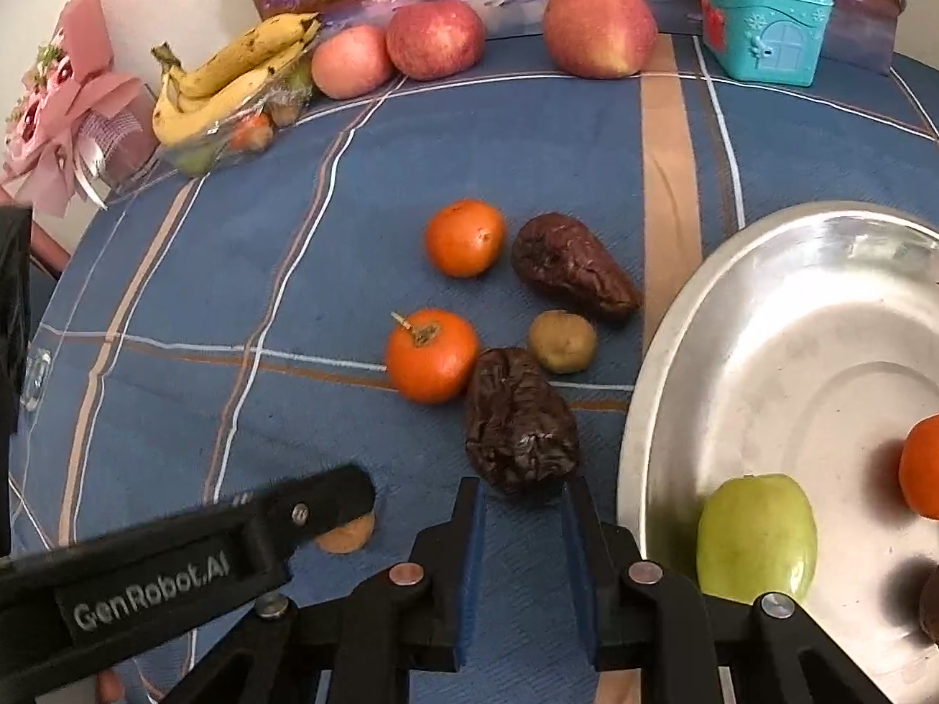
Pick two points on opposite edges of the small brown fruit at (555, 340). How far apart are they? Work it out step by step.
Actual size ≈ 2.6 cm
Edges: (527, 332), (596, 353)
Apparent size = √((596 − 527)² + (353 − 332)²) = 72 px
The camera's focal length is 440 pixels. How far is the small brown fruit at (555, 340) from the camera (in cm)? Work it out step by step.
Depth = focal length × actual size / apparent size = 440 × 2.6 / 72 = 15.9 cm
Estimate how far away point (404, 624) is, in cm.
6.7
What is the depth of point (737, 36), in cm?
19.3
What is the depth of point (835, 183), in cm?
16.7
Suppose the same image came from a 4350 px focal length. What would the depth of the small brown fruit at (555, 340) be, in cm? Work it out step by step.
Depth = focal length × actual size / apparent size = 4350 × 2.6 / 72 = 157.1 cm
